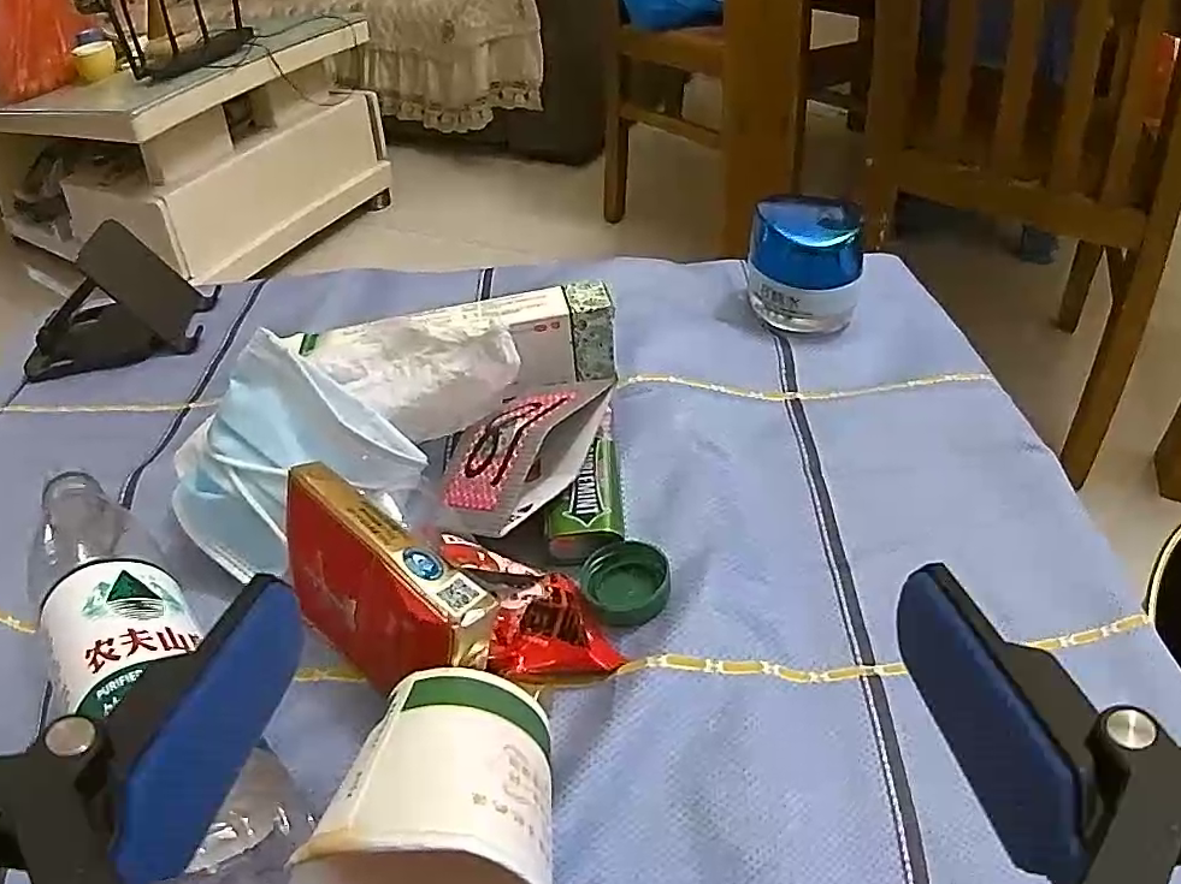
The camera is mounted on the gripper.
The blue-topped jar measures 0.063 m across.
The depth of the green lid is 0.260 m.
